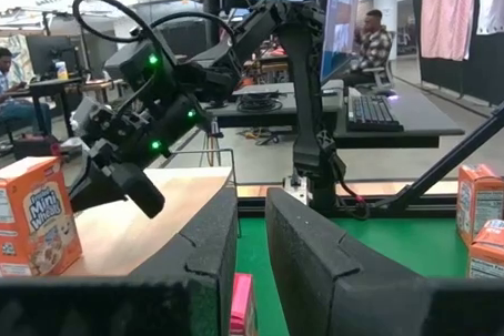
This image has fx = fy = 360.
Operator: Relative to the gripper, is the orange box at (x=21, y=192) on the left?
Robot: Yes.
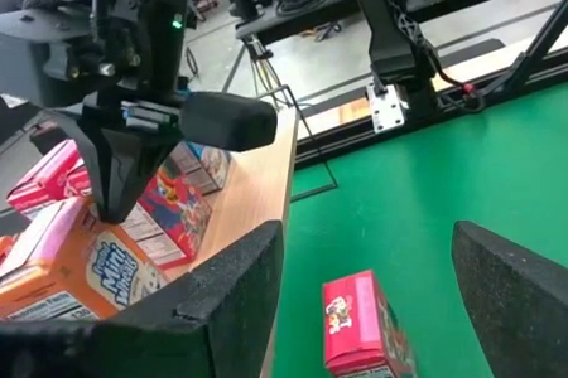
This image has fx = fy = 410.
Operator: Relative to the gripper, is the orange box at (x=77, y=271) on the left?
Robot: Yes.
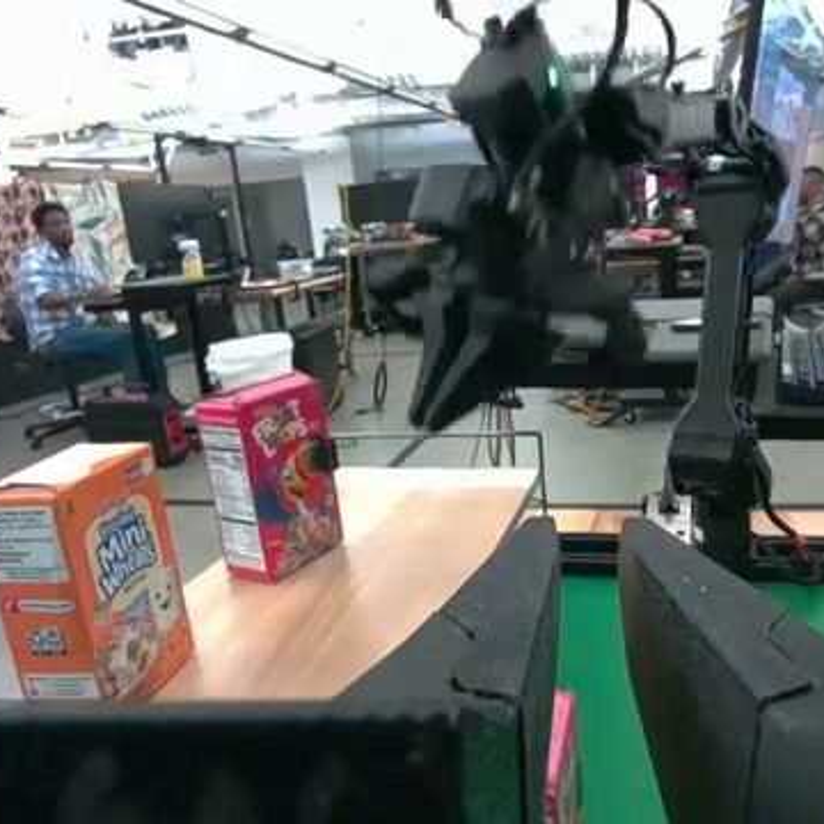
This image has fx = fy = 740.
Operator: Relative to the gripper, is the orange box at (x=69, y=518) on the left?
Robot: Yes.
